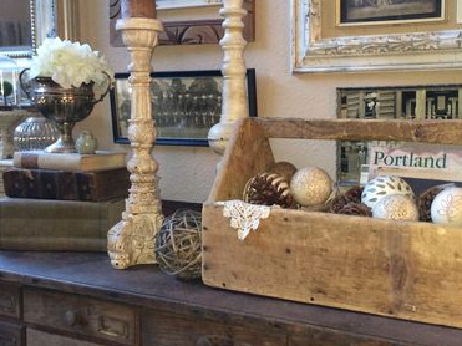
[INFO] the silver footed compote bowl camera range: 1.64 m
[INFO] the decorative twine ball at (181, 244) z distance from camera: 1.41 m
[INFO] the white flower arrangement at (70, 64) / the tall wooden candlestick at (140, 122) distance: 0.19 m
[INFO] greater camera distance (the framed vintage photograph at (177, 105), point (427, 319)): the framed vintage photograph at (177, 105)
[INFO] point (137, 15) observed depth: 1.49 m
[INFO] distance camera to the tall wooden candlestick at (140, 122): 1.52 m
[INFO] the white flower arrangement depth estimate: 1.61 m
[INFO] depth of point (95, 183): 1.57 m
